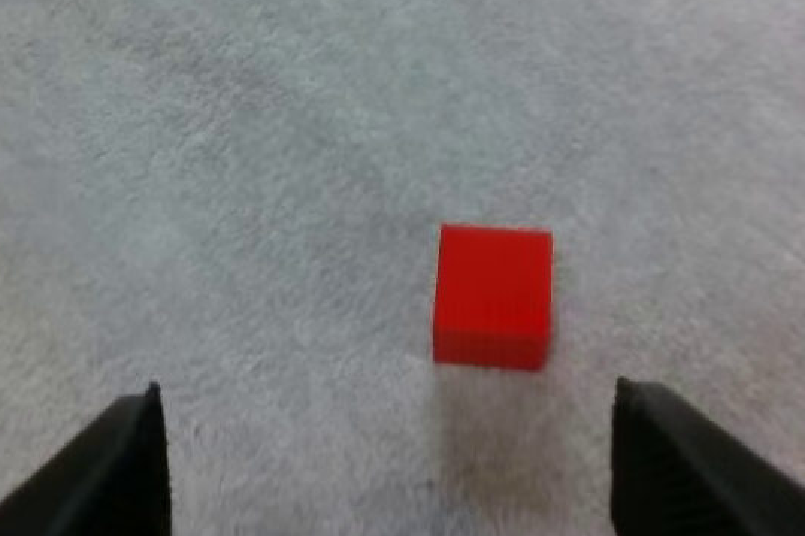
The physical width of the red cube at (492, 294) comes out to 4 cm.
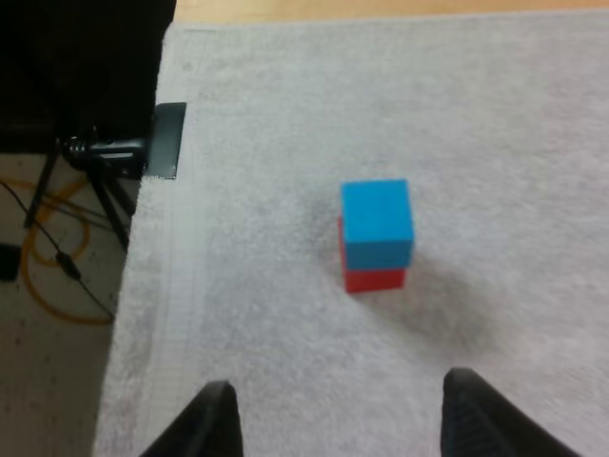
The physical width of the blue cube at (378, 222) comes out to 4 cm.
